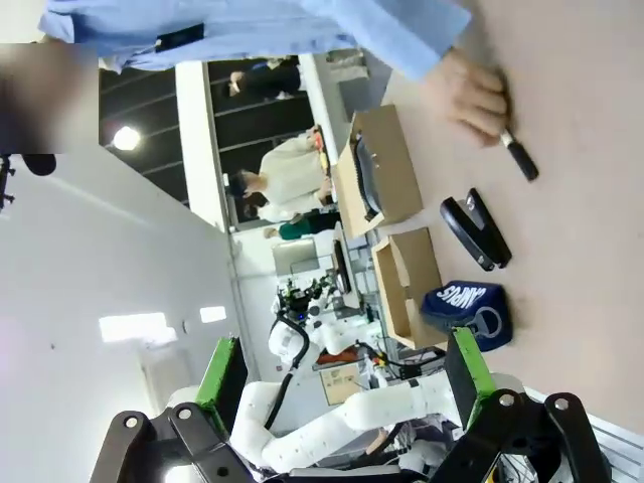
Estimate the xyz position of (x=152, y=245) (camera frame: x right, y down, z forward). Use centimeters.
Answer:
(-157.2, -3.6, 315.6)

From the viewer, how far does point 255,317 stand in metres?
5.593

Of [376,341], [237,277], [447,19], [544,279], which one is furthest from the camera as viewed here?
[237,277]

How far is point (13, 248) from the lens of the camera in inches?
57.52

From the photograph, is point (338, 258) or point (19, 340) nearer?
point (19, 340)

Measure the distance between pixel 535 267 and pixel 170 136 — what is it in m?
6.420

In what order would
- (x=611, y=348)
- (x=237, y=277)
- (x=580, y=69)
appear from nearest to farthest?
(x=580, y=69) < (x=611, y=348) < (x=237, y=277)

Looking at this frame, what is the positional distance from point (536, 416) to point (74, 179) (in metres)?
2.789

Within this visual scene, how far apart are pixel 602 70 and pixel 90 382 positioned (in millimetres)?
2488

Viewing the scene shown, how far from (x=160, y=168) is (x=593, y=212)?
6.318 meters

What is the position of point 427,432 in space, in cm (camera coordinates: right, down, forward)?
(83.7, 145.7, 258.7)

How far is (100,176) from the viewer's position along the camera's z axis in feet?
8.127

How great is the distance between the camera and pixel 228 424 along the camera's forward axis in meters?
0.111

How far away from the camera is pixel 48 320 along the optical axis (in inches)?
63.94

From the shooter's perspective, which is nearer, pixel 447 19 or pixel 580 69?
pixel 580 69

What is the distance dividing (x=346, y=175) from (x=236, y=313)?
14.750 ft

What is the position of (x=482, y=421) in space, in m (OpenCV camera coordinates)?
(0.044, 0.048, 0.087)

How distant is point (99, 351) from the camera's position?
2010mm

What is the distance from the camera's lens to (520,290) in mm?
419

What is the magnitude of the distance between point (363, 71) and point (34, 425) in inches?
174.57

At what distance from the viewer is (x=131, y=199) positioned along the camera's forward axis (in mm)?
2934

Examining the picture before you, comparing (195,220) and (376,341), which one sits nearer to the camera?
(376,341)

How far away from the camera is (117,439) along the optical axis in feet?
0.268
